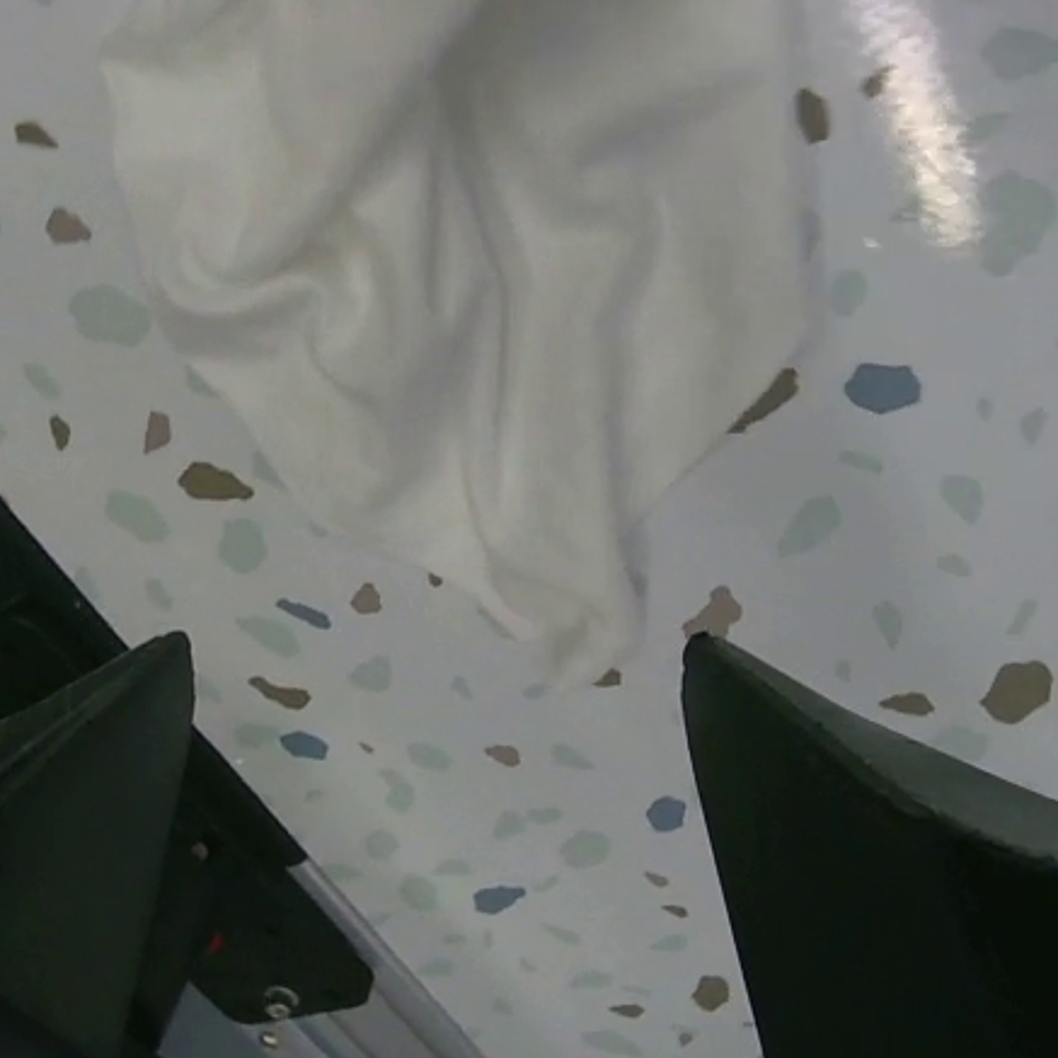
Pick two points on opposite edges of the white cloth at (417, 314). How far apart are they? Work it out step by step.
Real size ≈ 14.8 cm
Endpoints: (161, 314), (805, 314)
Size in the image = 805 − 161 = 644 px
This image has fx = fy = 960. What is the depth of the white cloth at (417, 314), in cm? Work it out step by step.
Distance = focal length × real size ÷ size in the image = 960 × 14.8 ÷ 644 = 22.1 cm
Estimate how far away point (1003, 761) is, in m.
0.26
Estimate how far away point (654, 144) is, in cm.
18.9
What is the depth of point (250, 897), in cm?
33.4
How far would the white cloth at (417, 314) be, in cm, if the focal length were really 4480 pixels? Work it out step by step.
Distance = focal length × real size ÷ size in the image = 4480 × 14.8 ÷ 644 = 103.0 cm
